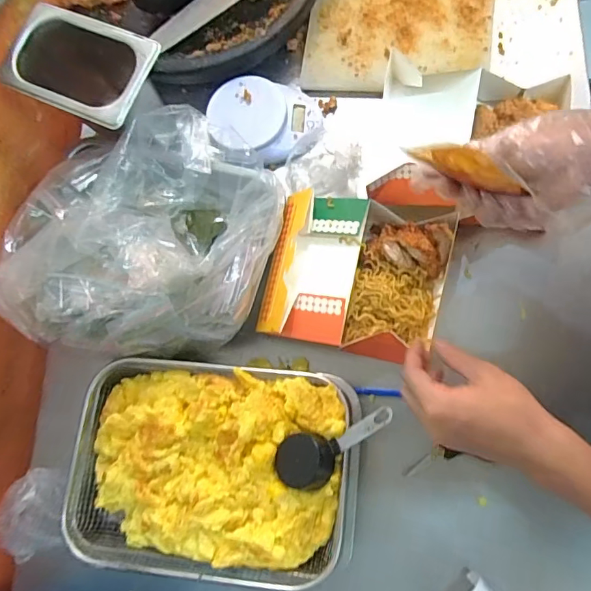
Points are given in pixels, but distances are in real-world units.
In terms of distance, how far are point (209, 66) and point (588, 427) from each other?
63.0 centimetres

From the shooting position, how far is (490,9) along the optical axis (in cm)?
60.6

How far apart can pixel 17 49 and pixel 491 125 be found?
55.7cm

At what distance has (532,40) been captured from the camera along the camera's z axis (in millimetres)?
598

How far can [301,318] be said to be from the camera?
1.686ft

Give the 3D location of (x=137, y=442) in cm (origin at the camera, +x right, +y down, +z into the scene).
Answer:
(-16.8, 15.8, 49.6)

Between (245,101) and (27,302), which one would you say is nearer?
(27,302)

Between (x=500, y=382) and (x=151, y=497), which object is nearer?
(x=500, y=382)

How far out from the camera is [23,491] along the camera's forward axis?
50.2cm

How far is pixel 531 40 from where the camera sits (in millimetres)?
598

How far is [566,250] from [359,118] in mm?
313

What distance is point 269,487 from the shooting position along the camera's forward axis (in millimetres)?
462

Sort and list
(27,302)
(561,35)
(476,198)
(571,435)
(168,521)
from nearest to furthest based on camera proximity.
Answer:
(571,435) → (476,198) → (168,521) → (27,302) → (561,35)

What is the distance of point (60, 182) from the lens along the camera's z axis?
57.2 centimetres

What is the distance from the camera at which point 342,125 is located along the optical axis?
625 millimetres

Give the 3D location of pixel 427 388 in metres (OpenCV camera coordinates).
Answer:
(0.107, 0.075, 0.362)

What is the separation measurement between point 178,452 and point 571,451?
37.1cm

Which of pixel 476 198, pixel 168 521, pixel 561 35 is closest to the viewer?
pixel 476 198

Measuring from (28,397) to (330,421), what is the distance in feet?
1.416

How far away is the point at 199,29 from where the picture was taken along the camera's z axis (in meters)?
0.648

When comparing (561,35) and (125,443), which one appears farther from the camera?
(561,35)

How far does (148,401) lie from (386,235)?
325 mm

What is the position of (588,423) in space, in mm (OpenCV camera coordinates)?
(304, 132, 449)
